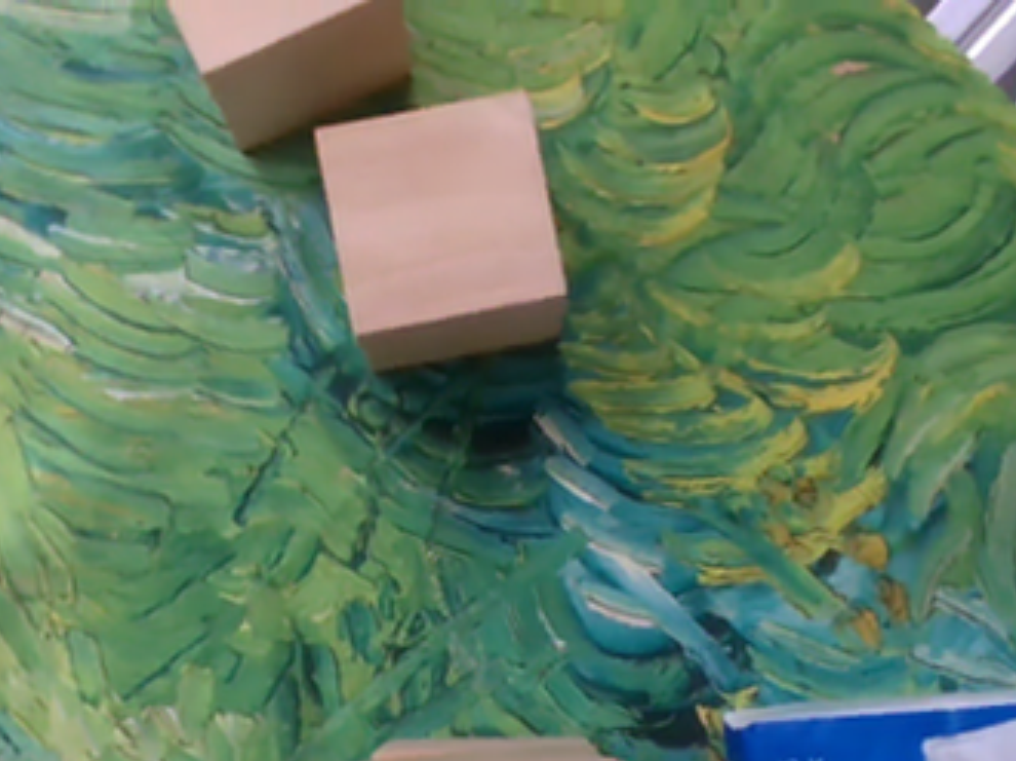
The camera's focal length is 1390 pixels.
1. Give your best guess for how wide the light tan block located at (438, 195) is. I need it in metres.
I'd estimate 0.06 m.
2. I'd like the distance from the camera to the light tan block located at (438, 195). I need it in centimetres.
The light tan block located at (438, 195) sits about 38 cm away.
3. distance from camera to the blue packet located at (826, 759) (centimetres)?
Roughly 38 cm.
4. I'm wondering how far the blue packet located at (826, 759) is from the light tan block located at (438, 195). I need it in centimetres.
Around 19 cm.
